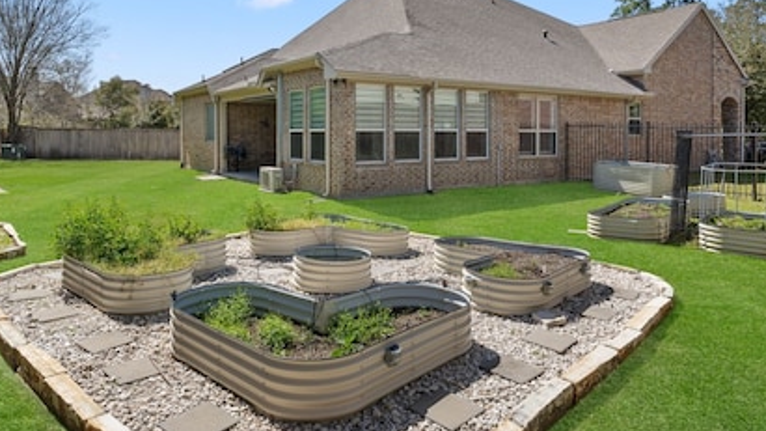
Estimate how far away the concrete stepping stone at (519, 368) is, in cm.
368.8
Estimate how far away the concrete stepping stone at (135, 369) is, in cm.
356.8
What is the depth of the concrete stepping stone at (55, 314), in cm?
461.3
